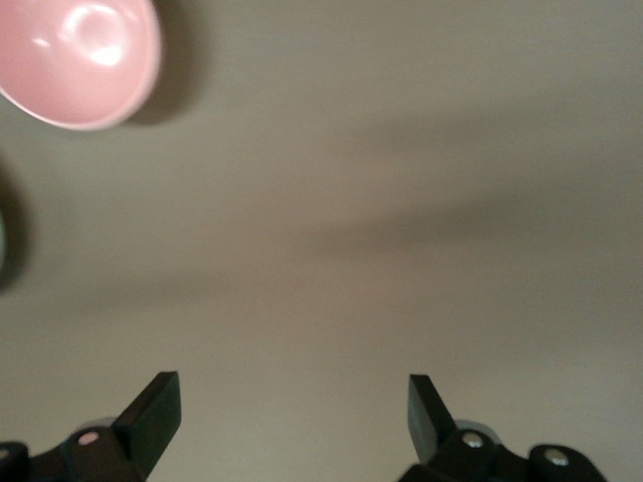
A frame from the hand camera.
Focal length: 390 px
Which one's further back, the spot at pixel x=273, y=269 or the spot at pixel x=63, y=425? The spot at pixel x=63, y=425.
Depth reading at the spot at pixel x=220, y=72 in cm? Around 33.7 cm.
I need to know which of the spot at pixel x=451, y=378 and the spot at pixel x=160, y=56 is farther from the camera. The spot at pixel x=451, y=378.
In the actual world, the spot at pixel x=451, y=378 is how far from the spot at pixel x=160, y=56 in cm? Around 44.9 cm.
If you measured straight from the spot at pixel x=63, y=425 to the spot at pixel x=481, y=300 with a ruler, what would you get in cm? Around 52.2 cm.
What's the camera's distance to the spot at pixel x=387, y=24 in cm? Around 32.5 cm.
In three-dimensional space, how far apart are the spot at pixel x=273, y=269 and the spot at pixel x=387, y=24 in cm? Around 24.9 cm.
